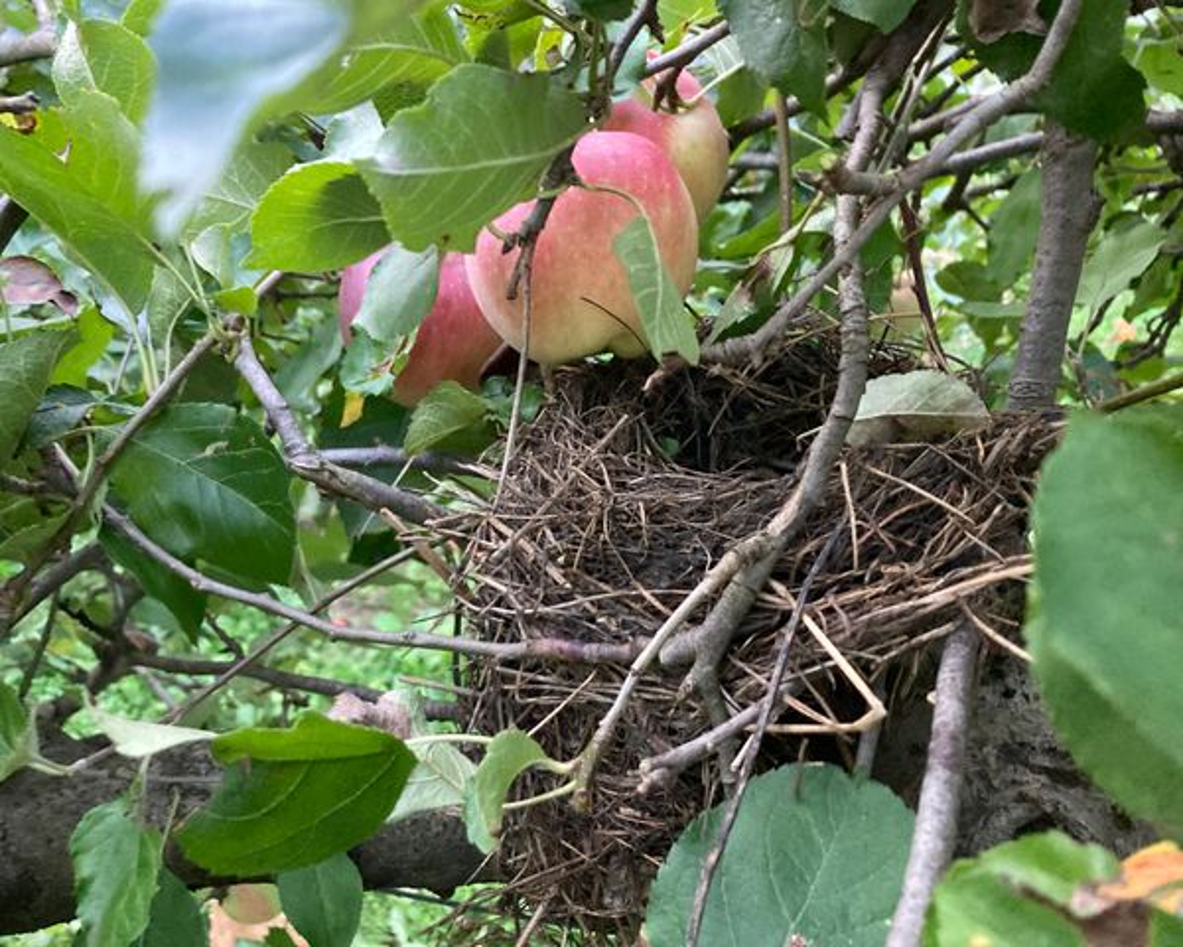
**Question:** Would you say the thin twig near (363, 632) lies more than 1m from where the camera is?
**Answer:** No

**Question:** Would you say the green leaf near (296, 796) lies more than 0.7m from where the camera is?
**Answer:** No

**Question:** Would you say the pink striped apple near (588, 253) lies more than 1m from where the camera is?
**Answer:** No

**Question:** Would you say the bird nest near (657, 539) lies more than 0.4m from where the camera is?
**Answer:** Yes

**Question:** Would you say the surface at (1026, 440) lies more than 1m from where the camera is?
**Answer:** No

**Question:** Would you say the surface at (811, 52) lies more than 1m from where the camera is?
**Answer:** No

